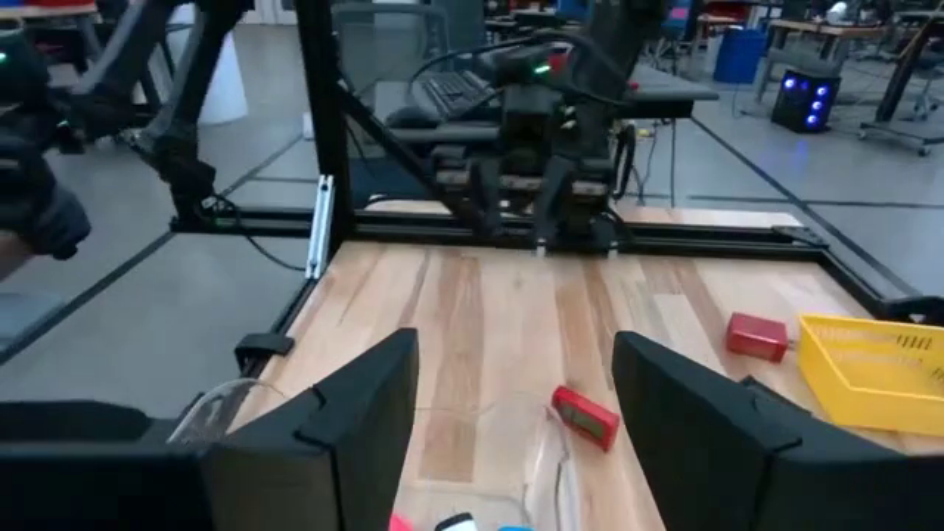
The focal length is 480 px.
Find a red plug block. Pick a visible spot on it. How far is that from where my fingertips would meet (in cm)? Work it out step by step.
Where the fingertips would meet: pixel (518, 349), depth ≈ 10.9 cm
Red plug block: pixel (755, 338), depth ≈ 52.9 cm
Forward = object depth - fingertip depth = 52.9 - 10.9 = 42.0 cm
Right of the fingertips ≈ 30.6 cm
Down from the fingertips ≈ 6.0 cm
Total distance = √(forward² + right² + down²) = √(42.0² + 30.6² + 6.0²) = 52.3 cm
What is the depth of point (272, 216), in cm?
79.3
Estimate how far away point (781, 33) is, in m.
5.308
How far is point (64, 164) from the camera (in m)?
3.474
